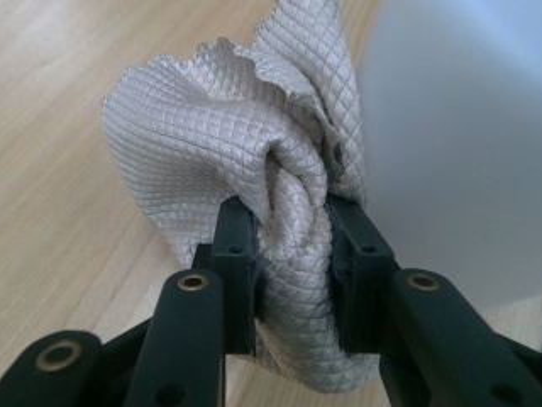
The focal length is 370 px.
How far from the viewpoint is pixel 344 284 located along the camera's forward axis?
7.9 cm

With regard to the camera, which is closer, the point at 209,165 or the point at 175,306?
the point at 175,306

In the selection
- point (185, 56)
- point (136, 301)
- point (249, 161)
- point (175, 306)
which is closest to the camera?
point (175, 306)

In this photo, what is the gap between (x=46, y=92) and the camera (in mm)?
191

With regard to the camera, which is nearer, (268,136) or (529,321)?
(268,136)

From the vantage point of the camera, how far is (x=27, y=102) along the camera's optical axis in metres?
0.187

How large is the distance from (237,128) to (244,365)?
0.324 feet

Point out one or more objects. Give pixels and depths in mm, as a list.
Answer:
- cloth [229, 144]: 87 mm

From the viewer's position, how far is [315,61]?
91mm

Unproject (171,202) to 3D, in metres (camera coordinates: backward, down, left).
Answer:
(-0.114, 0.000, 0.031)

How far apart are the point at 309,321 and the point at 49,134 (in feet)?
0.546

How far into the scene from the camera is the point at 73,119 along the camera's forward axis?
185 mm

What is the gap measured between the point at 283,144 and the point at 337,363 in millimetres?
52

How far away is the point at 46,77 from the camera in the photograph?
0.640 feet

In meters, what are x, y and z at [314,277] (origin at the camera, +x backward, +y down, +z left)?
(-0.083, 0.017, -0.010)

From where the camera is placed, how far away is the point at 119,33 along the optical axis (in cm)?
21.3

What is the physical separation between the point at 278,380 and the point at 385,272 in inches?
3.50

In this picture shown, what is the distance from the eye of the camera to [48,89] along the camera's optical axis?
0.192m
